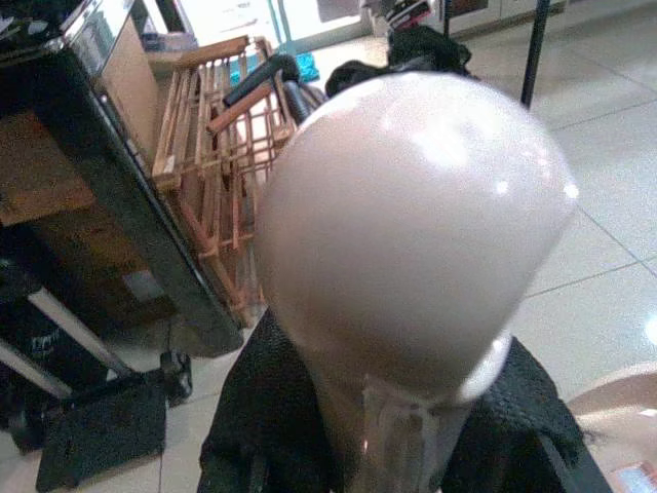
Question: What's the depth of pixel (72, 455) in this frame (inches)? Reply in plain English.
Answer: The z-distance from the camera to pixel (72, 455) is 29.5 in.

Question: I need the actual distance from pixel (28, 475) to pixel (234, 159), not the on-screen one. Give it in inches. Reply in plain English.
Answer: Going straight from pixel (28, 475) to pixel (234, 159) covers 28.4 in.

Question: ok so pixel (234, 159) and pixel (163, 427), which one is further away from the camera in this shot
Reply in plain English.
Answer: Comparing pixel (163, 427) and pixel (234, 159), the more distant object is pixel (163, 427).

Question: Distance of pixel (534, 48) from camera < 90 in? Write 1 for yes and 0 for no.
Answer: 1

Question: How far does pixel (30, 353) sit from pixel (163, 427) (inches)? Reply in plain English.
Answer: The Euclidean distance from pixel (163, 427) to pixel (30, 353) measures 11.0 in.

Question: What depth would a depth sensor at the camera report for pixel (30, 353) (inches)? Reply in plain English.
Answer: The estimated depth of pixel (30, 353) from the camera is 29.8 in.

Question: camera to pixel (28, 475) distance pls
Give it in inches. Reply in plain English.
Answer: The distance from the camera to pixel (28, 475) comes out to 30.9 in.

